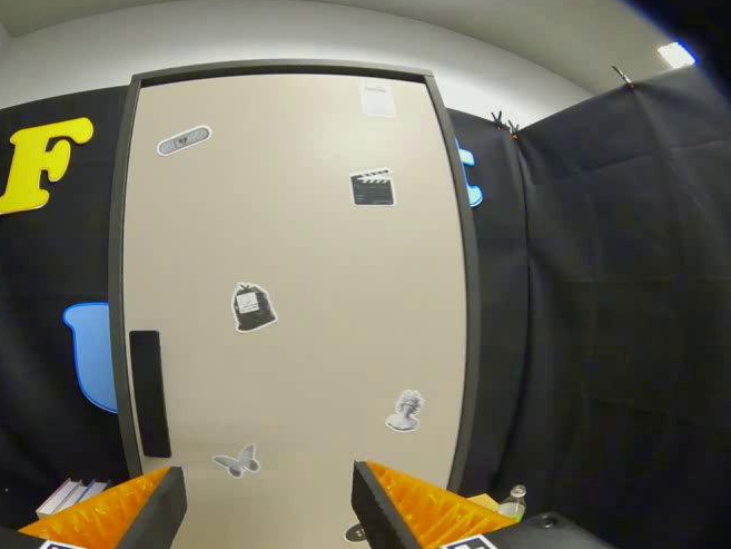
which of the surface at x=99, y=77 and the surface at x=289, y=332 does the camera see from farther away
The surface at x=99, y=77
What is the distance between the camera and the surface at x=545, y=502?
80.7 centimeters
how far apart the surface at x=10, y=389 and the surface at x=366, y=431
91.5 centimeters
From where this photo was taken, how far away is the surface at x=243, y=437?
31.4 centimeters
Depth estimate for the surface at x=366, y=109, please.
38.4 centimeters
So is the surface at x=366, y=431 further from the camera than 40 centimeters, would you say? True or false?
False
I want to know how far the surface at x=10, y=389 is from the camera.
54.5 centimeters
